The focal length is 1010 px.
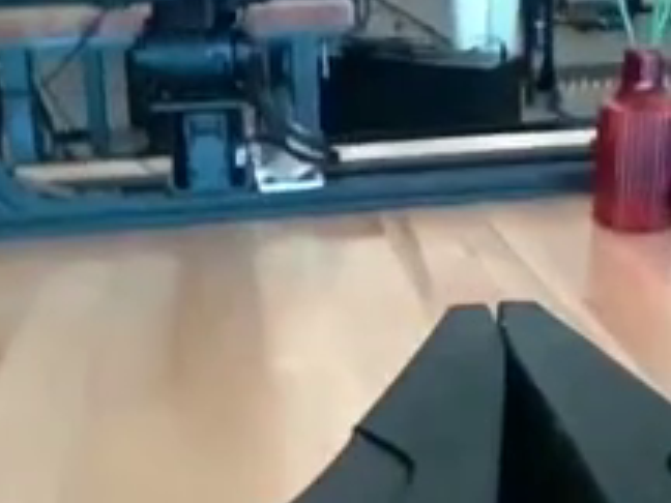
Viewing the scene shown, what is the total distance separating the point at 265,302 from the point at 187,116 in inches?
7.54

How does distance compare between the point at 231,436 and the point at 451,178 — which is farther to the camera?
the point at 451,178

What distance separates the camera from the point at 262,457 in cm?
45.9

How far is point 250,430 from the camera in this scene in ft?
1.586

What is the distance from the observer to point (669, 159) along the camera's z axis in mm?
700

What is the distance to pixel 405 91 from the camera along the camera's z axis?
9.216 ft

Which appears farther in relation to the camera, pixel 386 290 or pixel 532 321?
pixel 386 290

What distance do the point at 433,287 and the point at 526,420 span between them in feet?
1.812

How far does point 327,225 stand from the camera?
0.755 metres

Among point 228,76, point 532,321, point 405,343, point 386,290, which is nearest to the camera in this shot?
point 532,321

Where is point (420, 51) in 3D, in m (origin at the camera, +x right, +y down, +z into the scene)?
(0.247, -0.576, 2.860)

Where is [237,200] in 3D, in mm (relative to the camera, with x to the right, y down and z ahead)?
(-73, -40, 767)

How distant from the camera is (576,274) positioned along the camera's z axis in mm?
641

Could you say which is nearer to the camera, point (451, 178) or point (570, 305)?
point (570, 305)

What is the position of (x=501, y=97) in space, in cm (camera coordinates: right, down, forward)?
(46.1, -42.7, 275.9)

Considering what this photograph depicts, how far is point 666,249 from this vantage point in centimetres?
67.4

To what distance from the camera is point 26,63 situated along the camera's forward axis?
6.561ft

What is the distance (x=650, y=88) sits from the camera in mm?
689

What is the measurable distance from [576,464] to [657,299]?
555 millimetres

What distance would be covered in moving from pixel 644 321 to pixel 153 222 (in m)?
0.374

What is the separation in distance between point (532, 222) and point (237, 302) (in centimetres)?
24.0

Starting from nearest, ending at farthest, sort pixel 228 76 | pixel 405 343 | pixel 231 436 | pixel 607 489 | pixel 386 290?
pixel 607 489, pixel 231 436, pixel 405 343, pixel 386 290, pixel 228 76

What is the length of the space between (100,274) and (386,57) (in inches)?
87.20
